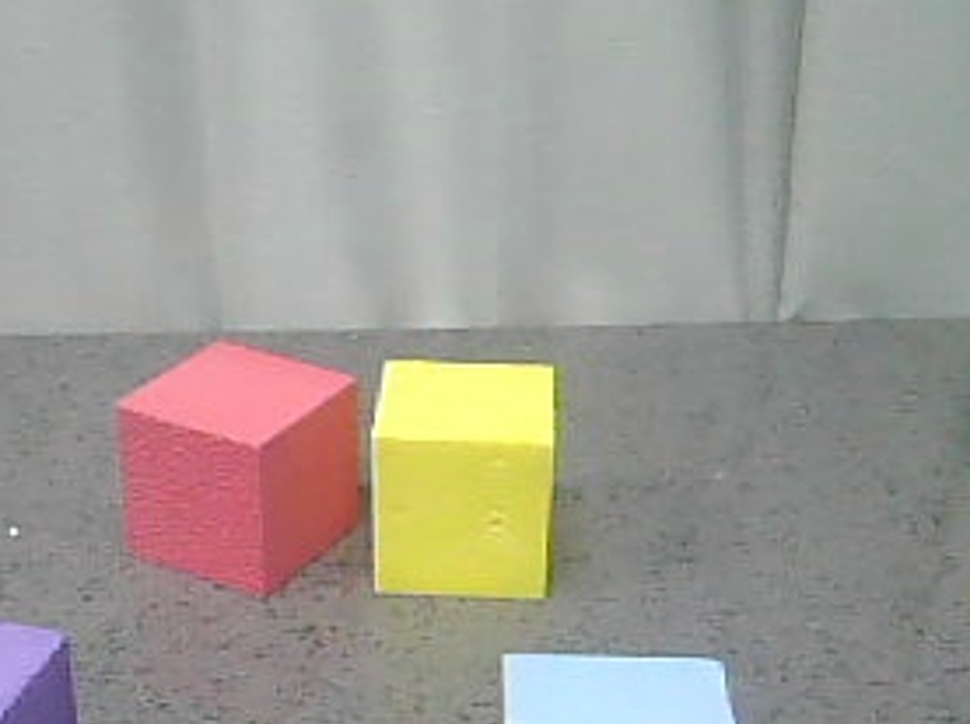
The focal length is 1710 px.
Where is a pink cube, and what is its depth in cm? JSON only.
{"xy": [243, 442], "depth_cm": 56.0}
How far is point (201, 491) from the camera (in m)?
0.580
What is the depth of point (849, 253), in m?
0.781
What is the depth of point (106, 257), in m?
0.760
